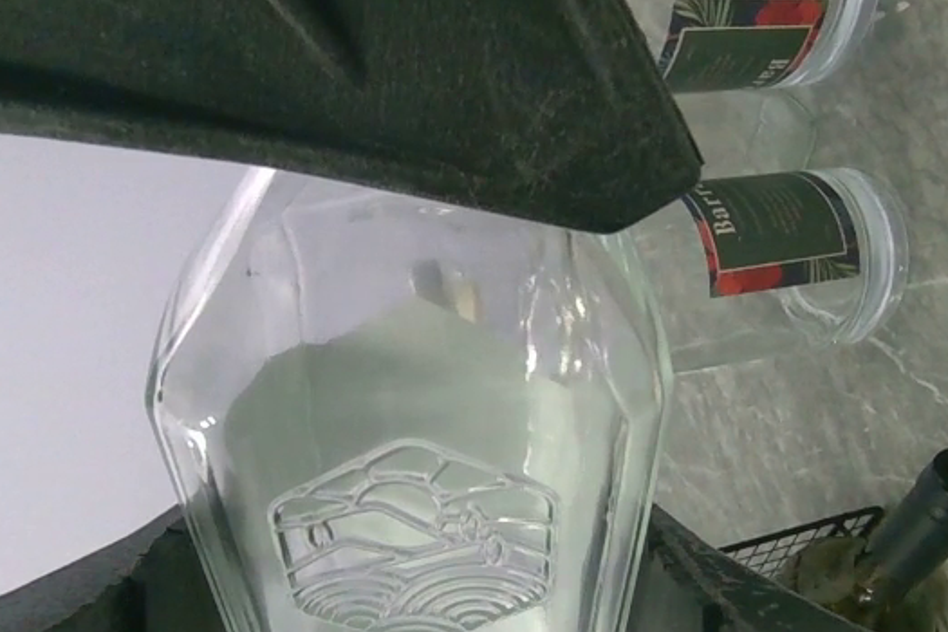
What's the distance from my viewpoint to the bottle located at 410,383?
I'd say 0.090 m.
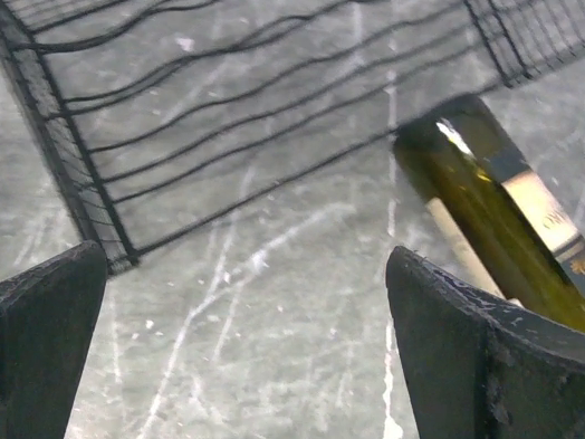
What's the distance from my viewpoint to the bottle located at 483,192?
I'd say 0.309 m.
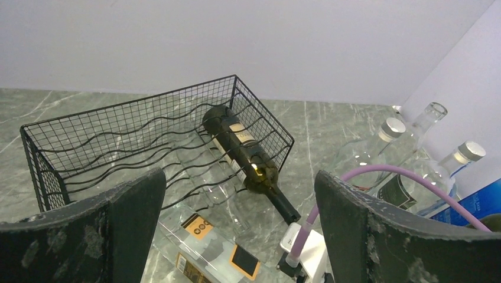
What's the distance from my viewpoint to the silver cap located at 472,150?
I'd say 0.400 m.
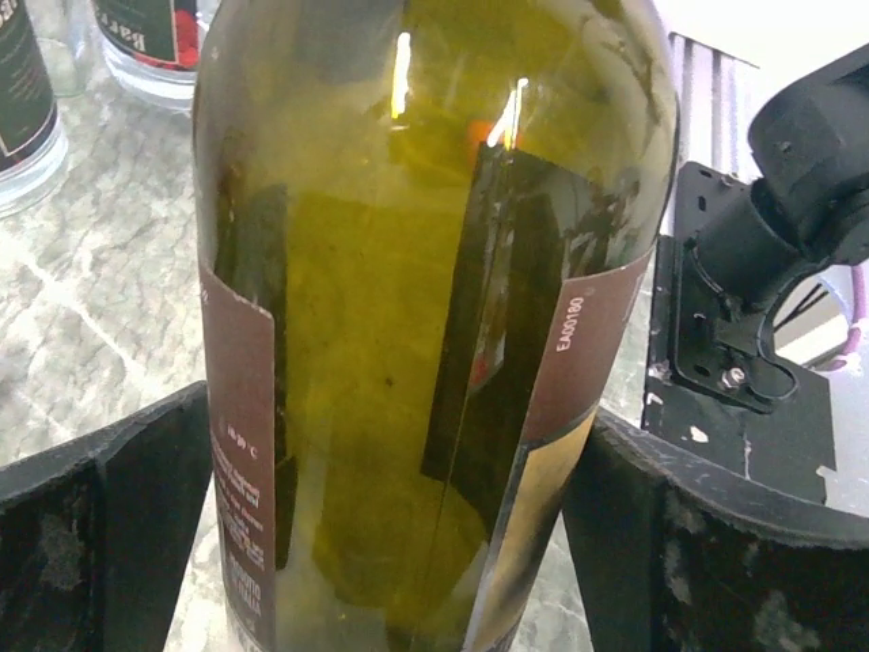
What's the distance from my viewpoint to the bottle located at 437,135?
I'd say 0.066 m.
